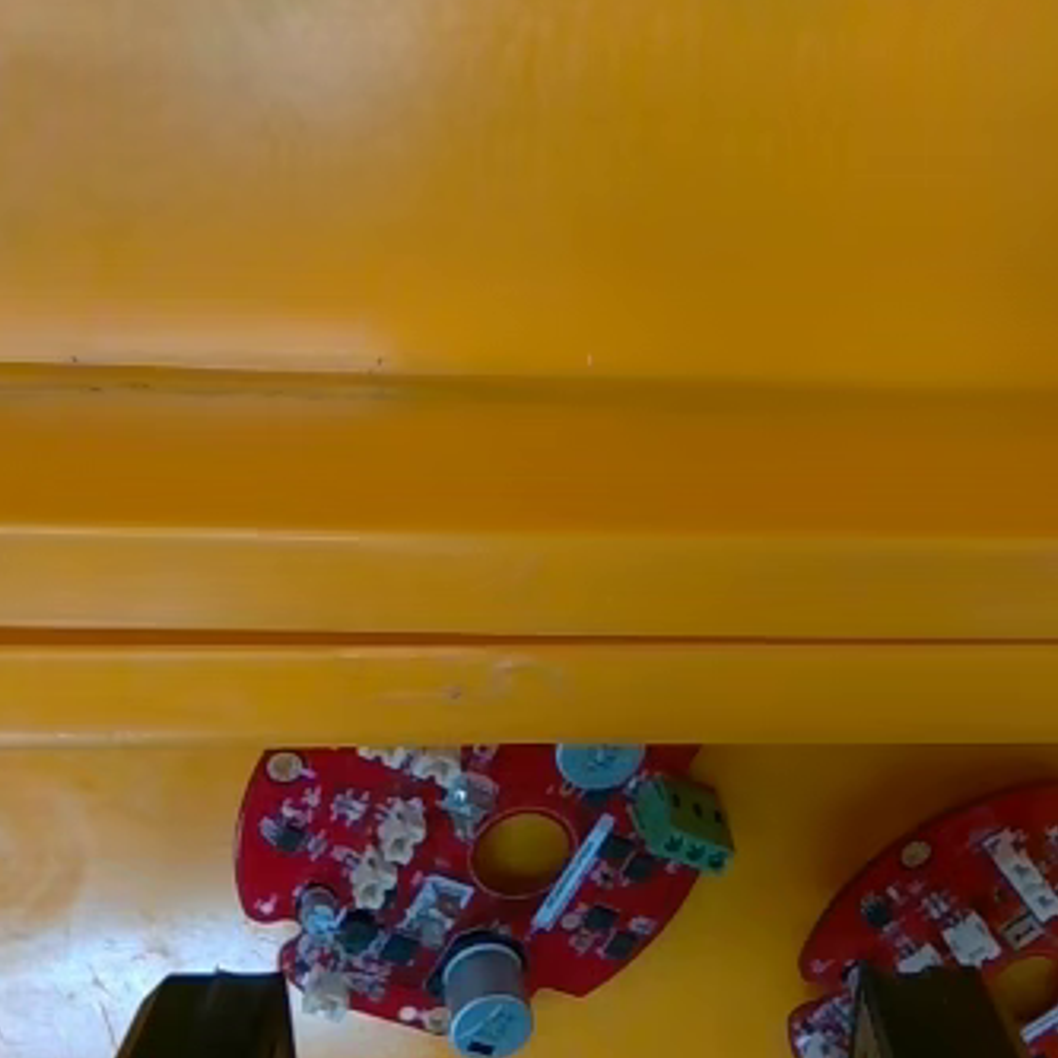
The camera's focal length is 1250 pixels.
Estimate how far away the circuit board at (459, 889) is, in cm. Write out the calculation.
Physical size ≈ 8.8 cm
Edges: (240, 893), (691, 886)
Size in pixels = √((691 - 240)² + (893 - 886)²) = 451 px
Depth = focal length × physical size / size in pixels = 1250 × 8.8 / 451 = 24.4 cm
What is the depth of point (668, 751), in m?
0.24
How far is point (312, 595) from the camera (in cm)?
16.4
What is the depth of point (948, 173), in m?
0.22
